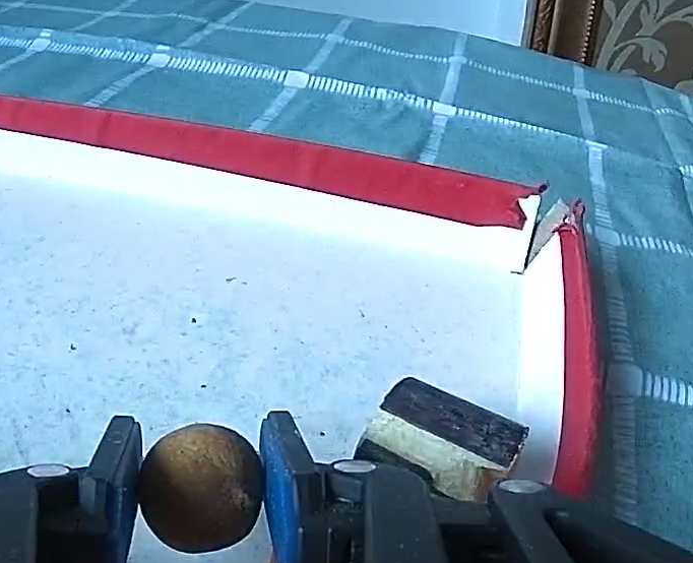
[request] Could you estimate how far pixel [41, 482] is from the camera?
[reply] 3.5 inches
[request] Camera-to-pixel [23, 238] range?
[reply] 10.4 inches
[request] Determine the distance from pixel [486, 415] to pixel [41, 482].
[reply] 4.5 inches
